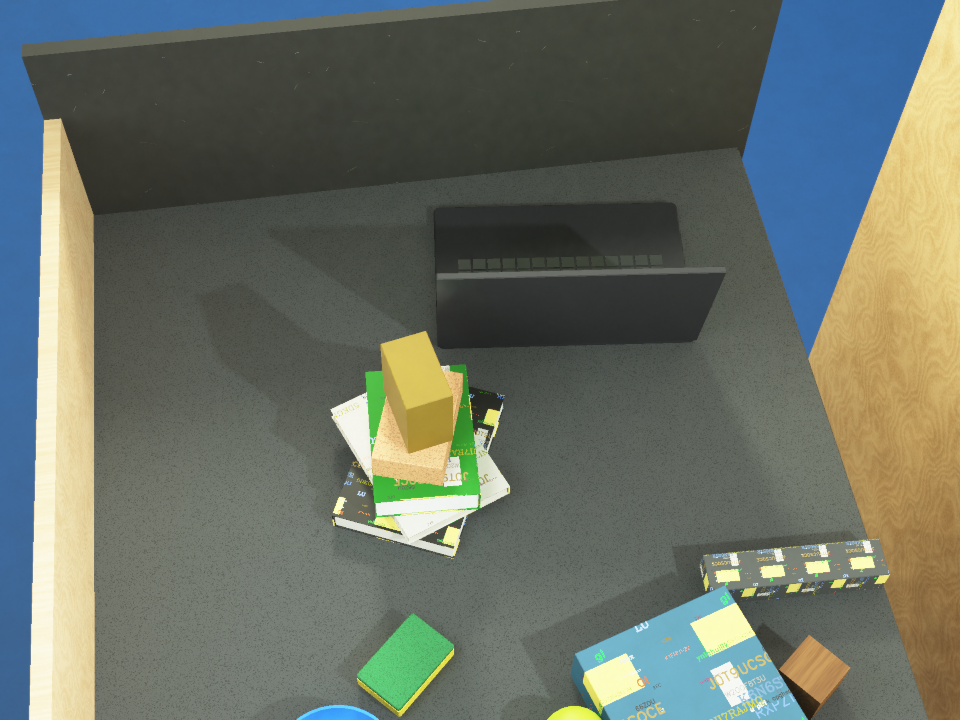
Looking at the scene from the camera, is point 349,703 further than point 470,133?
No

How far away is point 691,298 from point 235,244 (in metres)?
0.604

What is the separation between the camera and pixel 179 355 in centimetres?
173.4

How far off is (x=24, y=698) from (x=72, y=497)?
932 millimetres

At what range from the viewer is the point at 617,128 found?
186.5 cm

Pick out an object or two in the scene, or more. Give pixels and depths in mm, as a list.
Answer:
- cube [812, 675]: 1464 mm
- sponge [405, 664]: 1493 mm

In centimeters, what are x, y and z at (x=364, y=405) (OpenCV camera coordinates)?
(-13.6, 5.3, 164.8)

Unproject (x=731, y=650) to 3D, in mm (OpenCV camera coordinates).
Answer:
(263, 304, 1467)

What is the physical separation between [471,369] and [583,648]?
1.252 feet

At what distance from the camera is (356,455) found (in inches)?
64.13

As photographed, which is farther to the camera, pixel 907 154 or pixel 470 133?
pixel 907 154

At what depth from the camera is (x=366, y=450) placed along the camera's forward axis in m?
1.615

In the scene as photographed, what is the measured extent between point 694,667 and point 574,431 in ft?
1.124

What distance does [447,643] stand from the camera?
150.7 cm

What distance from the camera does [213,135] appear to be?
176.2 centimetres

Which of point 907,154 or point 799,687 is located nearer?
point 799,687

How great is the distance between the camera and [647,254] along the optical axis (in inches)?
71.48

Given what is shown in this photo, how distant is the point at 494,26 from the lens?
1.680m
